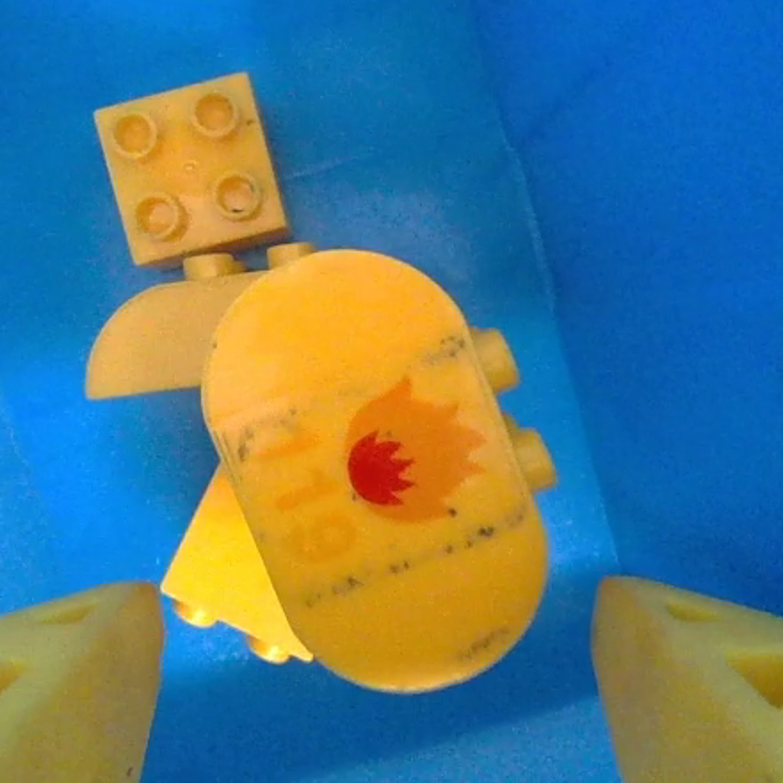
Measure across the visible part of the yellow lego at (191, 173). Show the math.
Real span ≈ 3.1 cm
Edge pixels: (115, 193), (270, 153)
Span in pixels = sqrt((270 - 115)^2 + (193 - 153)^2) = 160 px
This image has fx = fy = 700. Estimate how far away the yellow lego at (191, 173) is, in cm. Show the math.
Distance from the camera = focal length * real span / span in pixels = 700 * 3.1 / 160 = 13.6 cm
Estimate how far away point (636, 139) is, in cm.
10.0
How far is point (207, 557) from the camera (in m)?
0.13
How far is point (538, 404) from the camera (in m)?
0.16
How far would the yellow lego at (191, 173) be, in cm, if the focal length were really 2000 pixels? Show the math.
Distance from the camera = focal length * real span / span in pixels = 2000 * 3.1 / 160 = 38.8 cm
